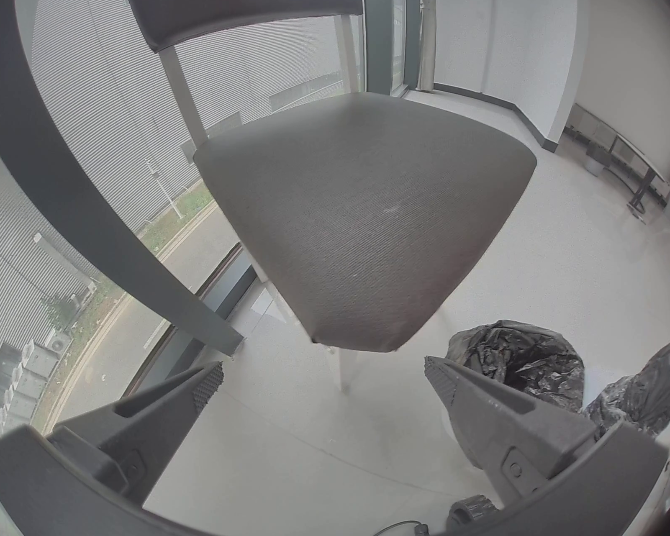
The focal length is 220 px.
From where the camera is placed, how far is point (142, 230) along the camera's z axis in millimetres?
339

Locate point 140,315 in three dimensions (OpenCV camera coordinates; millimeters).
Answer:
(-444, 118, 380)

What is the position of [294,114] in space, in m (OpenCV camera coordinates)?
(-0.058, -0.233, 0.278)

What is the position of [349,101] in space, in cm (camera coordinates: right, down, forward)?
(2.9, -27.9, 30.6)

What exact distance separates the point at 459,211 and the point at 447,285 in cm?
6.1

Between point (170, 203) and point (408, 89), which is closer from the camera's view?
point (170, 203)

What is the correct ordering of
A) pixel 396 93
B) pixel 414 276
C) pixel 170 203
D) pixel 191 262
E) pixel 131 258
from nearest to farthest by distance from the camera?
pixel 414 276, pixel 131 258, pixel 170 203, pixel 191 262, pixel 396 93

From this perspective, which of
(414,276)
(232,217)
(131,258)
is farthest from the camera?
(131,258)

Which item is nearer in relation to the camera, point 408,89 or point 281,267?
point 281,267

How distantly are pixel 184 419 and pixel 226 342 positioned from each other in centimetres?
46.8

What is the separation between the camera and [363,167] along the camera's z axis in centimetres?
17.7

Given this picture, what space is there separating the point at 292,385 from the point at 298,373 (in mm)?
32

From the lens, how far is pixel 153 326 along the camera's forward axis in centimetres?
42.2

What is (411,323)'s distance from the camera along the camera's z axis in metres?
0.11

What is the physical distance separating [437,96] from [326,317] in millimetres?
2771

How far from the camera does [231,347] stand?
1.609 feet

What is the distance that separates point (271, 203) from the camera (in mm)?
155

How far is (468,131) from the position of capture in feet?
0.76

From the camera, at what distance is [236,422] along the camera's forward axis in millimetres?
411

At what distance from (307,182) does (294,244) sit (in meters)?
0.07

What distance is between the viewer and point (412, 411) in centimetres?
42.5

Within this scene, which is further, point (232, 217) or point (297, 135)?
point (297, 135)

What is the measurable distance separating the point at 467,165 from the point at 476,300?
514mm
